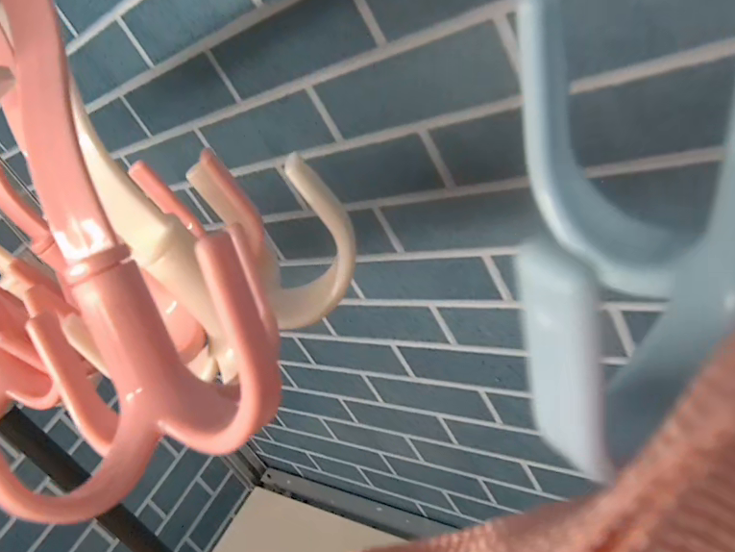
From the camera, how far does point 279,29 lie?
344 millimetres

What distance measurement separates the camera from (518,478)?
0.542 meters

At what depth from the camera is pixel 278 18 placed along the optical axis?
1.114ft

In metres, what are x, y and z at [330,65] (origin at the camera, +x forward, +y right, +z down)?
(0.345, -0.021, -0.103)

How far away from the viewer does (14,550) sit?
705mm

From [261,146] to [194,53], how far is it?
0.222 feet

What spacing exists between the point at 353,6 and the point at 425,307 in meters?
0.201

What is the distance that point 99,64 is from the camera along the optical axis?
0.454 metres

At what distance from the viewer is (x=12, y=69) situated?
0.404 ft

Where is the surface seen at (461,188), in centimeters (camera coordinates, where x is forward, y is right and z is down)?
(35.6, 4.9, -4.3)

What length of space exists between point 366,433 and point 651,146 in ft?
1.405

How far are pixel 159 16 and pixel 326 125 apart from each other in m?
0.121

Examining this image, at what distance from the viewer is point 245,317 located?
134 millimetres

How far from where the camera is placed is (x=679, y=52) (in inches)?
9.92

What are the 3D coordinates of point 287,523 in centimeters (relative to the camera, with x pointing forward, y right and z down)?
(79.5, -10.2, 28.7)

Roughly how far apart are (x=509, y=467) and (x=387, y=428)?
0.122m

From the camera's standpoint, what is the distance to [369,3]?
305 mm
